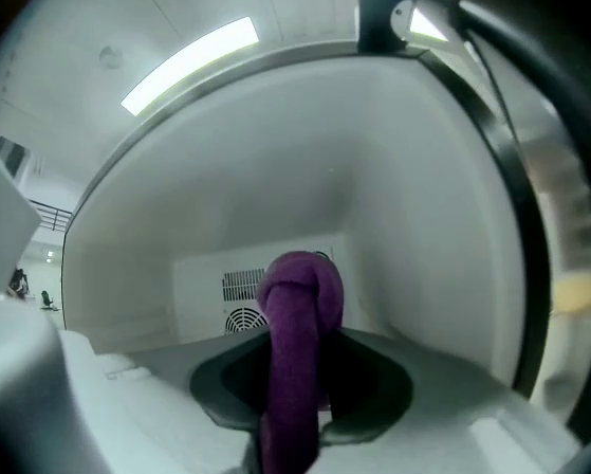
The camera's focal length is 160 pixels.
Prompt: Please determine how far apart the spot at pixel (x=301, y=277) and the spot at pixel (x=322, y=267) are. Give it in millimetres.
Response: 13 mm

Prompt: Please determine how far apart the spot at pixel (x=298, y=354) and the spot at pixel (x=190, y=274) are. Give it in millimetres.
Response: 289 mm

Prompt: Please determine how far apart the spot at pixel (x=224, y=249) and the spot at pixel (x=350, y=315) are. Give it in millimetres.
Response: 216 mm

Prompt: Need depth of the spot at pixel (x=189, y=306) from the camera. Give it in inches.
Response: 10.4 in

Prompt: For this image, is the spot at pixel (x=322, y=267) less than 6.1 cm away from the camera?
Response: No

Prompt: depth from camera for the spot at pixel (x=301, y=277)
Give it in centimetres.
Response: 8.5 cm

